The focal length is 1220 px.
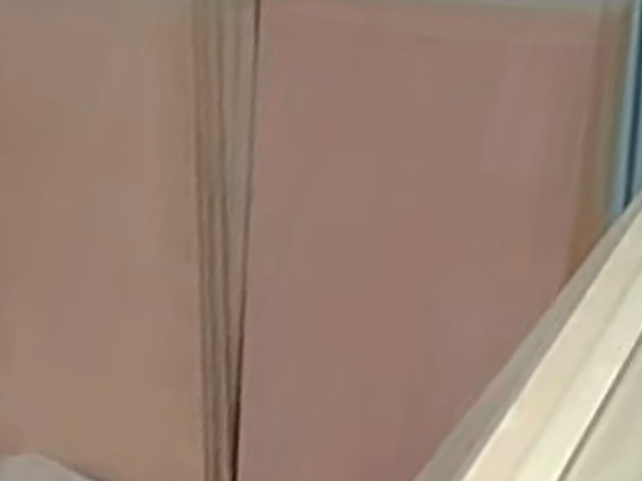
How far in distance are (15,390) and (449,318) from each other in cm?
64.2

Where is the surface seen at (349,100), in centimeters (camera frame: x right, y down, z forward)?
(3.5, -17.3, 152.0)

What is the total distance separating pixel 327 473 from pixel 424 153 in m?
0.440

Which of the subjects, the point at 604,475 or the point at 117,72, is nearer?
the point at 604,475

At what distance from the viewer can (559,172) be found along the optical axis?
1.400 metres

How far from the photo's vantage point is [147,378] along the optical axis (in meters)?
1.688

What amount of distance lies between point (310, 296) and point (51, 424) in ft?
1.418

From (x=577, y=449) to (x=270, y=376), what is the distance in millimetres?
1085

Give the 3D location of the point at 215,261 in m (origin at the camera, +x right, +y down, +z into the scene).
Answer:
(-0.143, 0.029, 1.635)

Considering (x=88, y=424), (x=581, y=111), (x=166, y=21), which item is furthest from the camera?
(x=88, y=424)

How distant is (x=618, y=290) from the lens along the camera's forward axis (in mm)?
667

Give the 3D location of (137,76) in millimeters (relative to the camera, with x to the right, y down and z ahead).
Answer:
(-241, -216, 1588)

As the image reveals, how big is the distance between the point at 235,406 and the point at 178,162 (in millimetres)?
346

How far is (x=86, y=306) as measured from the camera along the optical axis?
1.676 metres

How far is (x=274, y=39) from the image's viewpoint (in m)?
1.532

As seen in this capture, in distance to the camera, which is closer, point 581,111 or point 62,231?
point 581,111

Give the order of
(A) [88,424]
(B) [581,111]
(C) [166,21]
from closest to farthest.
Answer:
(B) [581,111] < (C) [166,21] < (A) [88,424]

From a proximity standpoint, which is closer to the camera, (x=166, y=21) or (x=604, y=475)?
(x=604, y=475)

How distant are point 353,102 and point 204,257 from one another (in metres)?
0.300

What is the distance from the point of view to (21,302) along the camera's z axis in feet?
5.577

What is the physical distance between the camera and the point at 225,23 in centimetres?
153.5

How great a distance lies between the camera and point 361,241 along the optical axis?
5.082ft

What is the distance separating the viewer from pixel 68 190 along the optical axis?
165.6 centimetres
